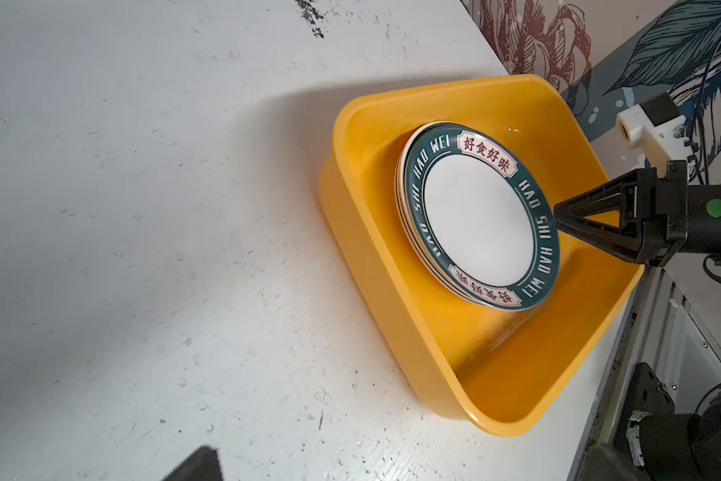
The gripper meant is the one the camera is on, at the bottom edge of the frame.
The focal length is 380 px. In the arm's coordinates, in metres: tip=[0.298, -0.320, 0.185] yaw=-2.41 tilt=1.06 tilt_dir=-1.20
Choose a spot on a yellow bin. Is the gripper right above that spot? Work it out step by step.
Yellow bin: pixel (489, 364)
Spot straight below the gripper: (241, 464)
Error right in the picture ≈ 0.198 m
Error up in the picture ≈ 0.072 m
Picture right, in the arm's axes = (cos(yaw), sin(yaw)) = (cos(-2.41), sin(-2.41)) = (-0.744, -0.668)
Picture up, in the arm's axes = (-sin(yaw), cos(yaw)) = (0.668, -0.744)
Move = error right * picture right + error up * picture up = 0.198 * (-0.744, -0.668) + 0.072 * (0.668, -0.744) = (-0.099, -0.186) m
Target = tip + move = (0.298, -0.320) + (-0.099, -0.186) = (0.199, -0.506) m
Distance to move = sqrt((-0.099)^2 + (-0.186)^2) = 0.211 m
Lined up (within 0.02 m)? 0.211 >= 0.02, so no
